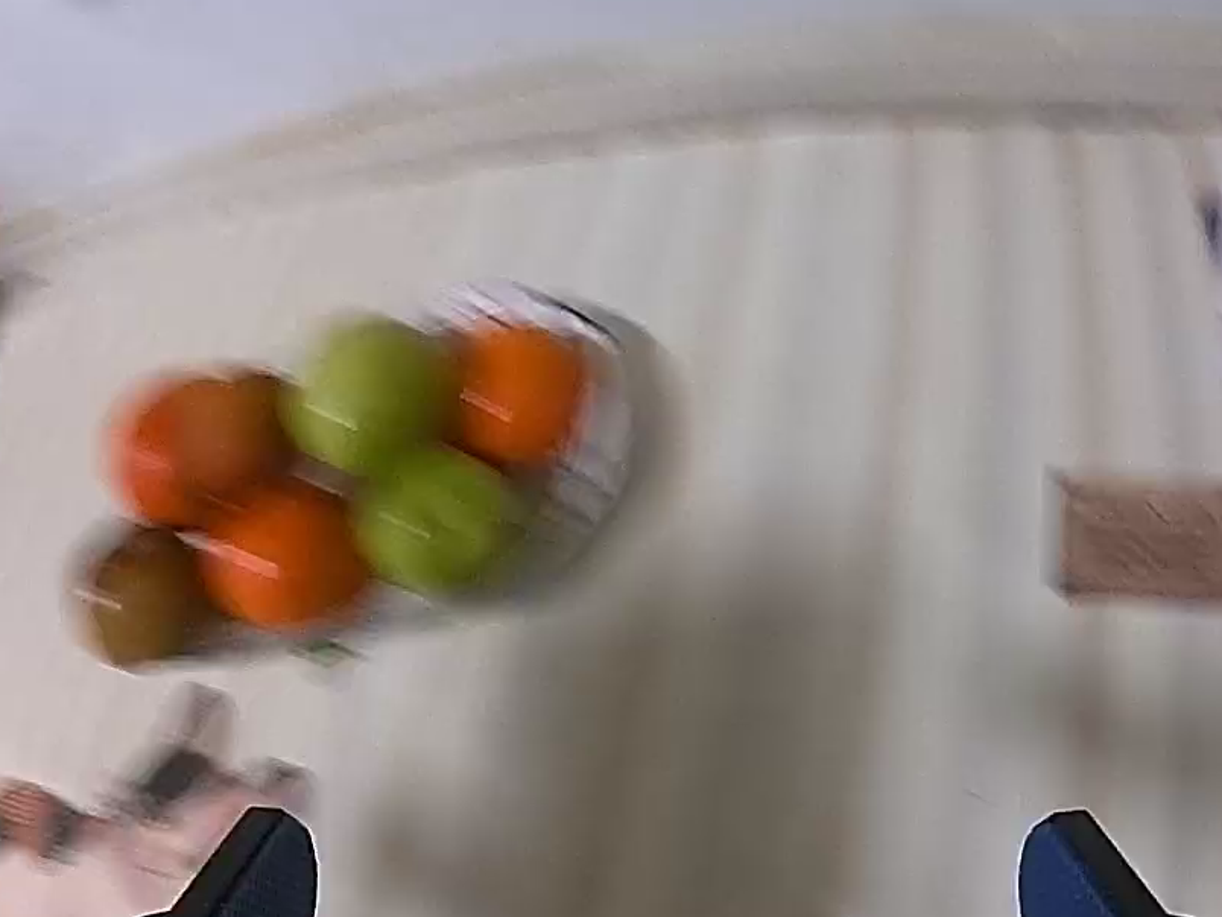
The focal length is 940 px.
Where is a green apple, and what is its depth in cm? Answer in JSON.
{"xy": [438, 519], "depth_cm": 31.9}
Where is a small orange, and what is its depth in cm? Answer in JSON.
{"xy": [522, 374], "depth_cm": 34.4}
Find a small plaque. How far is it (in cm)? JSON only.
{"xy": [1130, 539], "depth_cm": 30.2}
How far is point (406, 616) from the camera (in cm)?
37.6
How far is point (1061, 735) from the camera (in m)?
0.28
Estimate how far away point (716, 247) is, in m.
0.42
